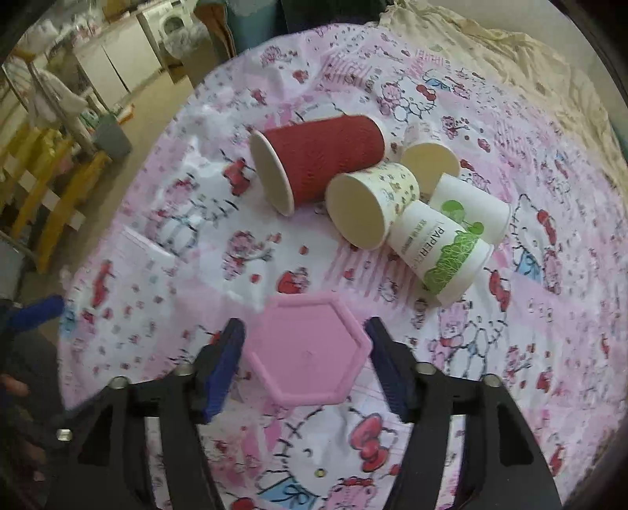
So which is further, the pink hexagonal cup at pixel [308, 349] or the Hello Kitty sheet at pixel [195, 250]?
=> Hello Kitty sheet
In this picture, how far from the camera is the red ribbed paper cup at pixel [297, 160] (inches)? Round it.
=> 7
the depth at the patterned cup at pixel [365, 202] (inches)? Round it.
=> 7
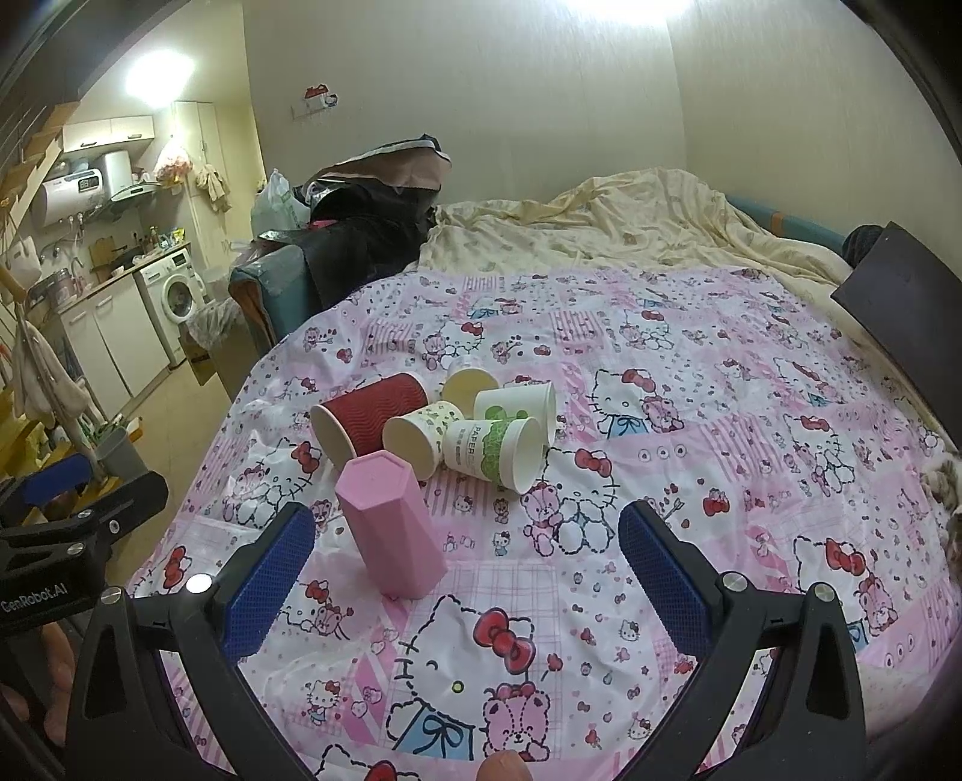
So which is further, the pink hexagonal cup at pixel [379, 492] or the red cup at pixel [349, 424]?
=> red cup
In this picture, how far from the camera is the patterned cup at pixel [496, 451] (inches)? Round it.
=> 13
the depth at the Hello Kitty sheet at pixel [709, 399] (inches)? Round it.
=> 16
